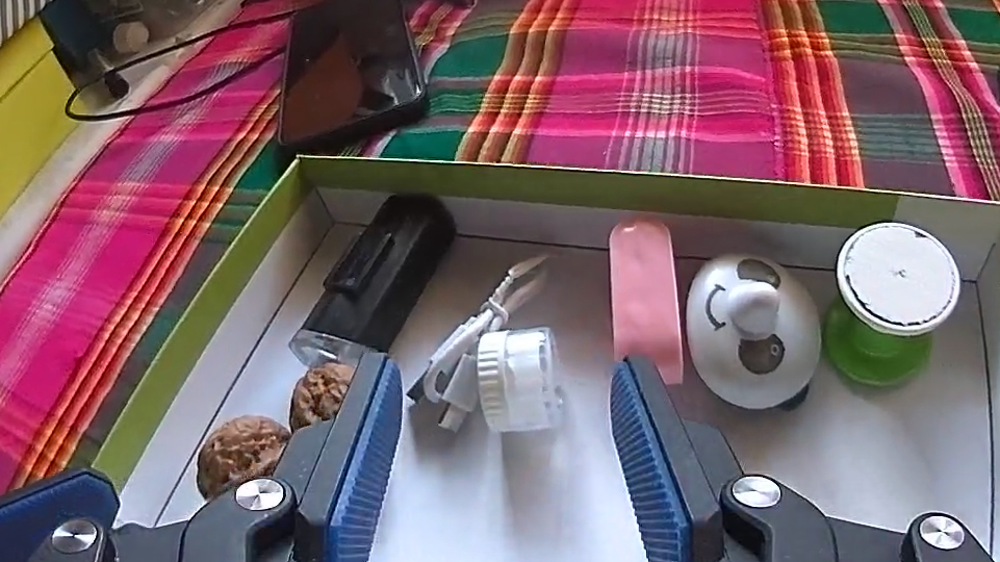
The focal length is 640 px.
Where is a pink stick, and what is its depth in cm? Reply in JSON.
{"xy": [646, 299], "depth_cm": 16.5}
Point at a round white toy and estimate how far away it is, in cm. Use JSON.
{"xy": [750, 330], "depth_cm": 15.3}
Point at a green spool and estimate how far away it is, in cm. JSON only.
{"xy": [891, 309], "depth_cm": 13.3}
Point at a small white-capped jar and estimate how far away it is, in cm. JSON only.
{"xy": [518, 382], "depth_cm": 15.7}
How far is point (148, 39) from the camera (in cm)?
48.7
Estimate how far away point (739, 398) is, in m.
0.151
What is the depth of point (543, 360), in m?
0.159
